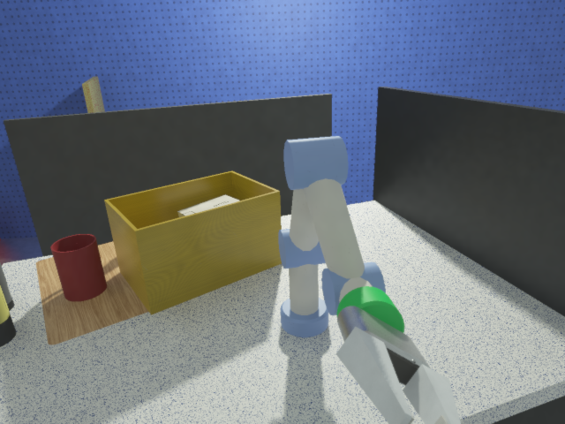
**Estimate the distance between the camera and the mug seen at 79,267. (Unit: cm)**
approximately 78 centimetres

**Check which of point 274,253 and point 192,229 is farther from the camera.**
point 274,253

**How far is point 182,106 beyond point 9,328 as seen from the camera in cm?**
approximately 61 centimetres

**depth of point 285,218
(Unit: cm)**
approximately 114 centimetres

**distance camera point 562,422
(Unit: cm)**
approximately 74 centimetres

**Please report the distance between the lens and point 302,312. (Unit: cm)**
approximately 67 centimetres

